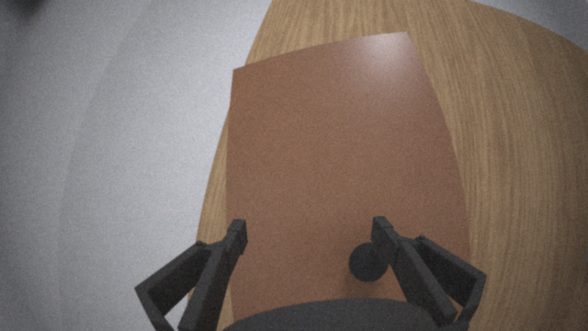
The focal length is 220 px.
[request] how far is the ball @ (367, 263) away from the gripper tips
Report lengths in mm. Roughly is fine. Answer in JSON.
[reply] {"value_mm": 61}
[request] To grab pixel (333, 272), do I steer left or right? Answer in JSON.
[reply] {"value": "right"}
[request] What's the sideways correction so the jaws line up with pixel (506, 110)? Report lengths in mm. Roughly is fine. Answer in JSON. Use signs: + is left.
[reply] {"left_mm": -273}
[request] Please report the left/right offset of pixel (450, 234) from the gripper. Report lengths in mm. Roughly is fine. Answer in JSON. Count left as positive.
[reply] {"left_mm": -154}
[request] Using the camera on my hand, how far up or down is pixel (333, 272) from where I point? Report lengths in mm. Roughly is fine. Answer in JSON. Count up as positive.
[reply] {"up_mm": -69}
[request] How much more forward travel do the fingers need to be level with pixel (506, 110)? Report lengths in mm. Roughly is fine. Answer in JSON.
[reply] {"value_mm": 48}
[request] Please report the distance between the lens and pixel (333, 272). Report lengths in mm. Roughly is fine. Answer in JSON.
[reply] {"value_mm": 215}
